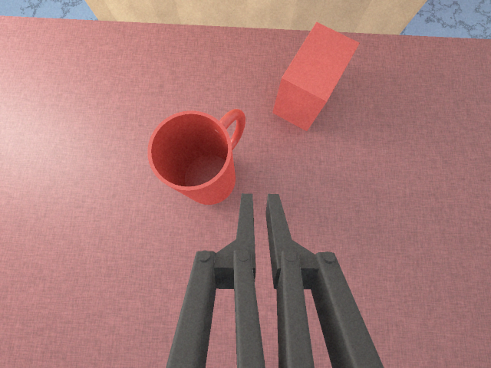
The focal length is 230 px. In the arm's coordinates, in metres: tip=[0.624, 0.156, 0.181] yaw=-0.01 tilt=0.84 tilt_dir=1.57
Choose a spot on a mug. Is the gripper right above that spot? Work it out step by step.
Mug: at (196, 154)
Spot straight below the gripper: (249, 217)
Gap right in the image ≈ -0.068 m
Gap up in the image ≈ 0.076 m
Image right, in the arm's axes = (cos(yaw), sin(yaw)) = (cos(-0.01), sin(-0.01)) = (1.000, -0.010)
Image up, in the arm's axes = (-sin(yaw), cos(yaw)) = (0.010, 1.000)
Move = gap right · image right + gap up · image up = -0.068 · (1.000, -0.010) + 0.076 · (0.010, 1.000) = (-0.067, 0.077) m
Goal = tip + move = (0.624, 0.156) + (-0.067, 0.077) = (0.557, 0.233) m
Length of the move = √((-0.067)² + 0.077²) = 0.102 m
Lined up (within 0.02 m)? 0.102 ≥ 0.02, so no
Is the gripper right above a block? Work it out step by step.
Block: at (313, 75)
Spot straight below the gripper: (249, 217)
Gap right in the image ≈ 0.065 m
Gap up in the image ≈ 0.148 m
Image right, in the arm's axes = (cos(yaw), sin(yaw)) = (cos(-0.01), sin(-0.01)) = (1.000, -0.010)
Image up, in the arm's axes = (-sin(yaw), cos(yaw)) = (0.010, 1.000)
Move = gap right · image right + gap up · image up = 0.065 · (1.000, -0.010) + 0.148 · (0.010, 1.000) = (0.066, 0.147) m
Goal = tip + move = (0.624, 0.156) + (0.066, 0.147) = (0.690, 0.303) m
Length of the move = √(0.066² + 0.147²) = 0.161 m
Lined up (within 0.02 m)? 0.161 ≥ 0.02, so no
